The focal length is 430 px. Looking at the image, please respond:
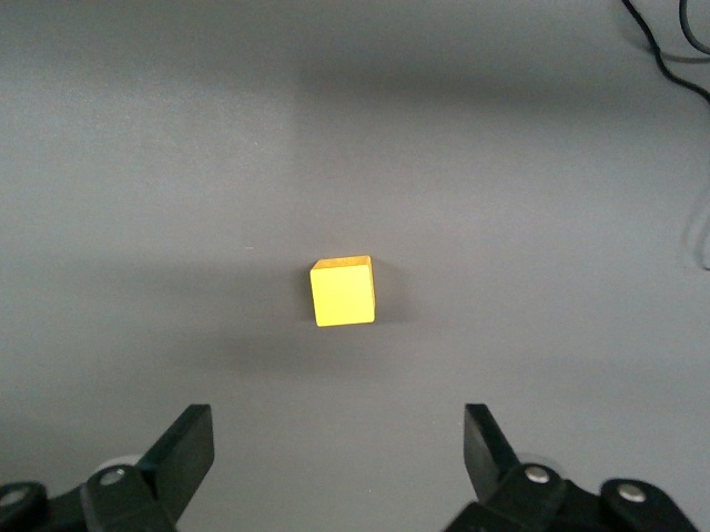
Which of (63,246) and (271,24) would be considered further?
(63,246)

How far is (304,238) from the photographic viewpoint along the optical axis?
40.3 cm

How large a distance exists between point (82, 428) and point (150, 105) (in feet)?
1.113

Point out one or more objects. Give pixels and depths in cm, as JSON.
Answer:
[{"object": "block", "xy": [343, 292], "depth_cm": 35.9}]

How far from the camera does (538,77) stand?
37.1 centimetres

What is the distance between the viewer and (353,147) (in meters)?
0.387

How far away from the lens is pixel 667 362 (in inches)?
16.20

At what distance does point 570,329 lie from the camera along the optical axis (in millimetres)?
409

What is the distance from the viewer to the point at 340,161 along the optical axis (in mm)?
390

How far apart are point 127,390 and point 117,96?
11.35 inches

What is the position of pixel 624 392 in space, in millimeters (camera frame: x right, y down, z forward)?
(262, 123, 419)

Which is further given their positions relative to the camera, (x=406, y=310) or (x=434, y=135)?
(x=406, y=310)

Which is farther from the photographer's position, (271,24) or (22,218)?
(22,218)

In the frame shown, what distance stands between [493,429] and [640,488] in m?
0.040

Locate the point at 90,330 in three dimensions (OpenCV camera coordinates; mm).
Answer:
(-270, 64, 429)

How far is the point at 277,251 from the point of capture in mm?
407

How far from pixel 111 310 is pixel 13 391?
14.5 centimetres

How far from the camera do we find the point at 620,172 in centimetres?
38.2
